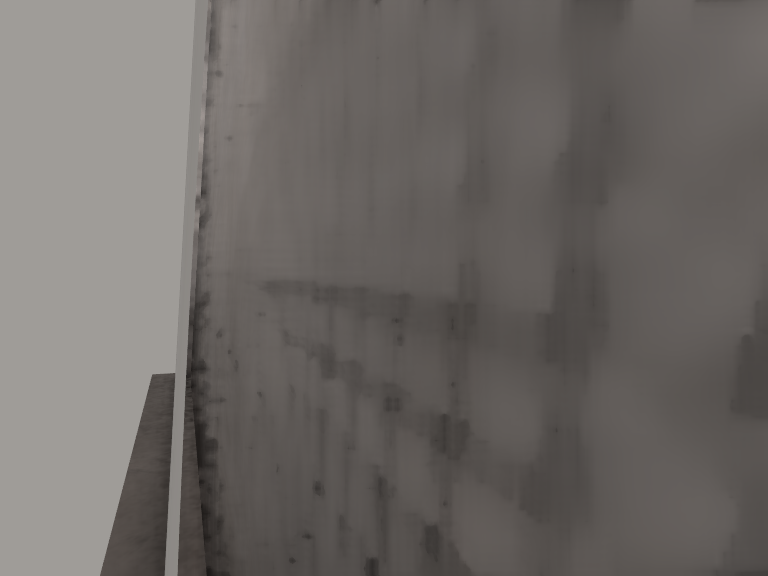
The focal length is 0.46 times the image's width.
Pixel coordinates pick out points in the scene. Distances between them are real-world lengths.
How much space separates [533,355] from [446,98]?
118mm

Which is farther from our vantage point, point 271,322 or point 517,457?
point 271,322

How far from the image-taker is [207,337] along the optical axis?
4.589ft

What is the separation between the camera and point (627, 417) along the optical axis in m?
0.093

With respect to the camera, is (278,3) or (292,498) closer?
(292,498)

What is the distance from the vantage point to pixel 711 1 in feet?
0.269

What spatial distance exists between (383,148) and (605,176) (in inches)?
5.51

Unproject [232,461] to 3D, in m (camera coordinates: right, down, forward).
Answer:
(-0.281, 0.322, 0.683)

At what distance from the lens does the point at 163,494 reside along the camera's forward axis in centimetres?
133.7

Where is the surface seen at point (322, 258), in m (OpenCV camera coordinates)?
(-0.050, -0.024, 0.300)

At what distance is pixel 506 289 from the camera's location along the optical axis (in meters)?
0.130

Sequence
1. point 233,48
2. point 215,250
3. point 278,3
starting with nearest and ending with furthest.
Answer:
1. point 278,3
2. point 233,48
3. point 215,250

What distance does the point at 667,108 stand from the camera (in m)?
0.089

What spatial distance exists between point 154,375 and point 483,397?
3.161 meters

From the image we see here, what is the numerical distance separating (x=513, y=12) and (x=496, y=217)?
0.242ft

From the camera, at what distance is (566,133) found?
11.2 centimetres

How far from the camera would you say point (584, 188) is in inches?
4.17

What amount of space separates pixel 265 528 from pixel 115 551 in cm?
101.7

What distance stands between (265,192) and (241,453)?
41.8 centimetres

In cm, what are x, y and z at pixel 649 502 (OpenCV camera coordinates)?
(6.3, 5.1, 8.8)

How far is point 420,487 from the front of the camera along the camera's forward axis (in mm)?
168

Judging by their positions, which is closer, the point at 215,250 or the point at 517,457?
the point at 517,457

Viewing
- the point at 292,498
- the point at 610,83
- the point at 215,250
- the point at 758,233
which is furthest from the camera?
the point at 215,250
